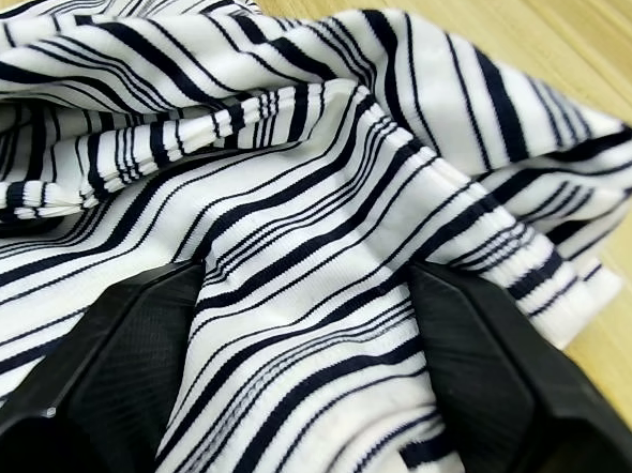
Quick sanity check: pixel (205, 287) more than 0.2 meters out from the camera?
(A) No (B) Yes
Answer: (A)
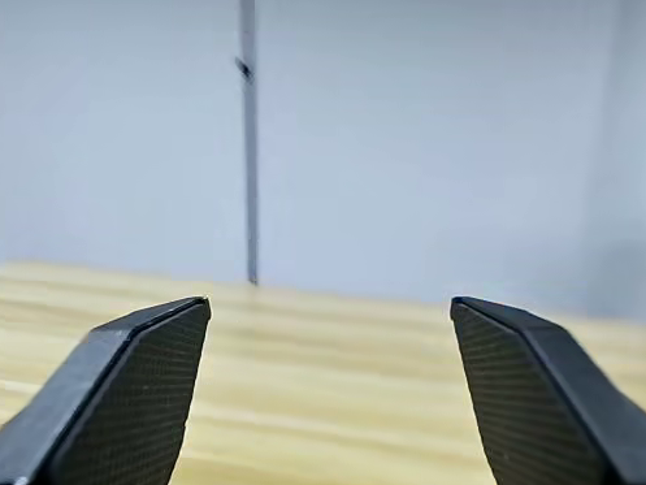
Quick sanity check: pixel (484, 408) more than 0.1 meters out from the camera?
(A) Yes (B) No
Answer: (B)
